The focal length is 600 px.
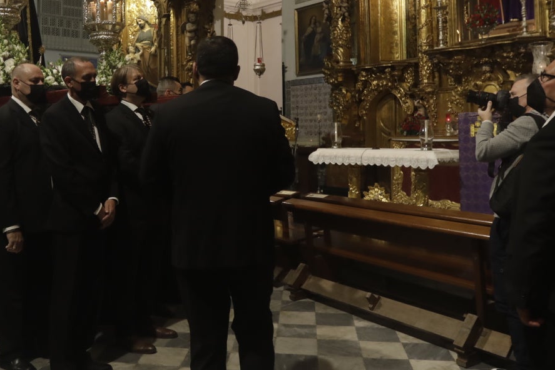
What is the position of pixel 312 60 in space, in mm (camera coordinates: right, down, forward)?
(674, -2480, 11843)

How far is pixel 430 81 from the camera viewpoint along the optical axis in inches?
357

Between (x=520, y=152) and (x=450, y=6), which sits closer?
(x=520, y=152)

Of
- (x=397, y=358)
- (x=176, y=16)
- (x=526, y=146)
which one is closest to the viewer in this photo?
(x=526, y=146)

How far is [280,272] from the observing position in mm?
5957

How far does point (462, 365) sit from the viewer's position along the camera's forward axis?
396 cm

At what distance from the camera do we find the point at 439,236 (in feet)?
15.2

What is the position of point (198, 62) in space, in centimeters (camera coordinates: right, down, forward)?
(-35, -53, 254)

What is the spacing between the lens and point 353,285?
5506 mm

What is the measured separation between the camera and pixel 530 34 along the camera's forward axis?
7913mm

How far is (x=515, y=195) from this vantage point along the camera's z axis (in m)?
2.68

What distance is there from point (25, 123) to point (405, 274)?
11.9ft

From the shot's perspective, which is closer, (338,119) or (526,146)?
(526,146)

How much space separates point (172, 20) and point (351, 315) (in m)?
4.92

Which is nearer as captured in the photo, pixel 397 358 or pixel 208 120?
pixel 208 120

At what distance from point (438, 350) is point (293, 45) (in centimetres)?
901

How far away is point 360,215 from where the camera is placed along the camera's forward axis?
499cm

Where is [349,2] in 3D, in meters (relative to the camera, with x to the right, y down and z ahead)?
(1.20, -3.09, 10.06)

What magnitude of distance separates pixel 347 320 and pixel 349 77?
613 centimetres

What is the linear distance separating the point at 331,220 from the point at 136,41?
407cm

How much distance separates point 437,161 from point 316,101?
5692 millimetres

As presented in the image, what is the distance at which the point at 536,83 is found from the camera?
3.15 meters

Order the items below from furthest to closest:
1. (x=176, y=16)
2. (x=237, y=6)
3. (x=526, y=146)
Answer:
(x=237, y=6), (x=176, y=16), (x=526, y=146)
